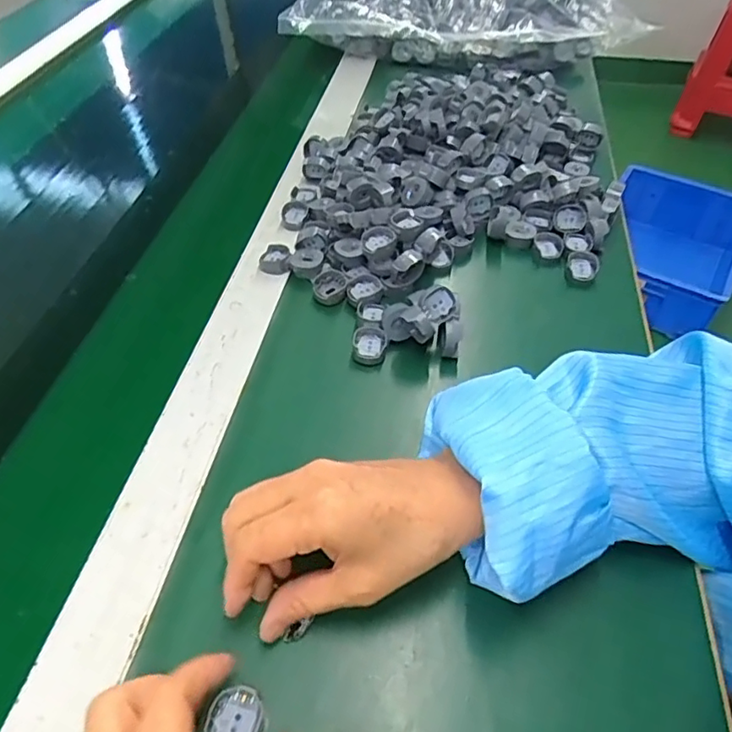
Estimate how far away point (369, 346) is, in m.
0.43
